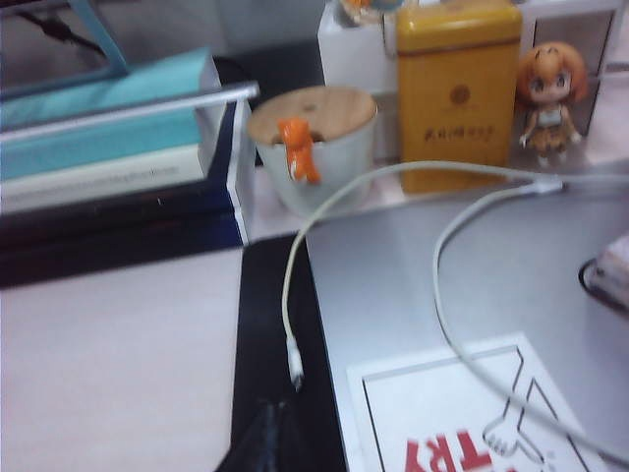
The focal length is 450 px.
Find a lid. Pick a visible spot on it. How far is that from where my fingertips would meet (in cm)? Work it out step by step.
Where the fingertips would meet: pixel (278, 408), depth ≈ 9.6 cm
Lid: pixel (335, 112), depth ≈ 35.6 cm
Ahead = object depth - fingertip depth = 35.6 - 9.6 = 26.0 cm
Right of the fingertips ≈ 2.1 cm
Down from the fingertips ≈ -13.4 cm
Straight-line distance = √(ahead² + right² + down²) = √(26.0² + 2.1² + (-13.4)²) = 29.3 cm
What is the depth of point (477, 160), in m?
0.36
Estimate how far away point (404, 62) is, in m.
0.33
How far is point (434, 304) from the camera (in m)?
0.26
